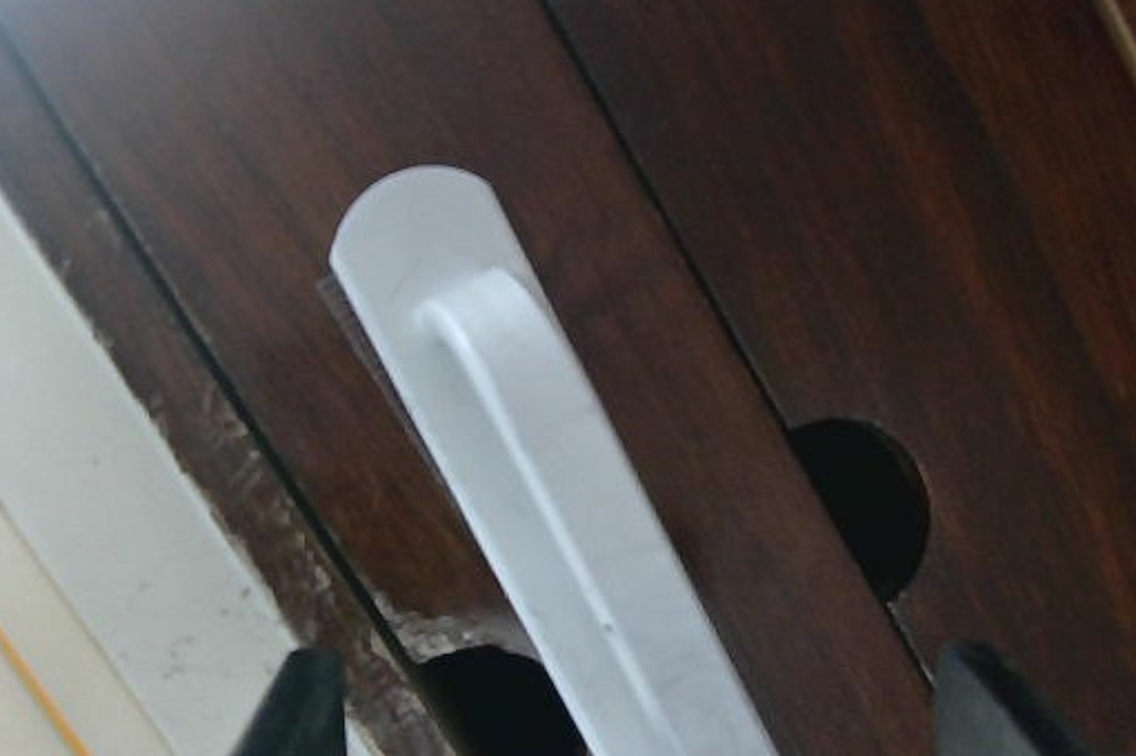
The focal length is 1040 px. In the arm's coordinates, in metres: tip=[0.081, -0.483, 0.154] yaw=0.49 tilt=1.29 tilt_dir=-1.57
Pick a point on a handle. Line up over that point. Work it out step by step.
Handle: pixel (545, 512)
Where the gripper would land: (637, 648)
Gap right in the image ≈ -0.021 m
Gap up in the image ≈ 0.018 m
Image right, in the arm's axes = (cos(yaw), sin(yaw)) = (cos(0.49), sin(0.49)) = (0.882, 0.471)
Image up, in the arm's axes = (-sin(yaw), cos(yaw)) = (-0.471, 0.882)
Move = gap right * image right + gap up * image up = -0.021 * (0.882, 0.471) + 0.018 * (-0.471, 0.882) = (-0.027, 0.006) m
Target = tip + move = (0.081, -0.483) + (-0.027, 0.006) = (0.054, -0.477) m
Distance to move = sqrt((-0.027)^2 + 0.006^2) = 0.028 m
Already lined up (within 0.02 m)? 0.028 >= 0.02, so no
